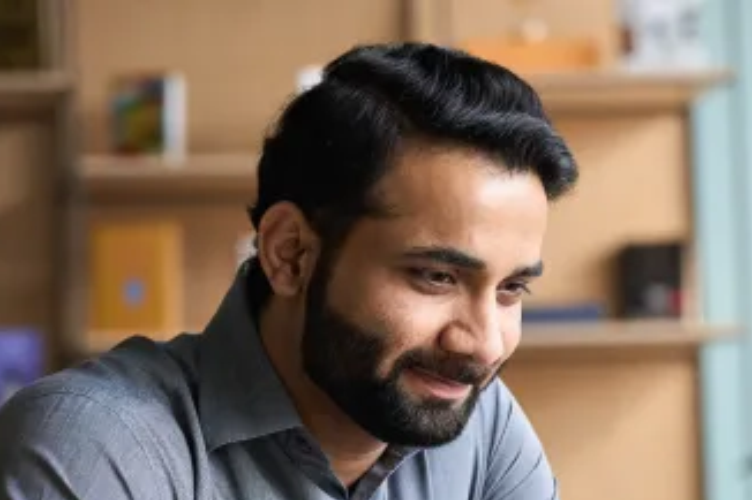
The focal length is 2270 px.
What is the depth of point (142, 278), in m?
5.254
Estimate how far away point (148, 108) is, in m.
5.281
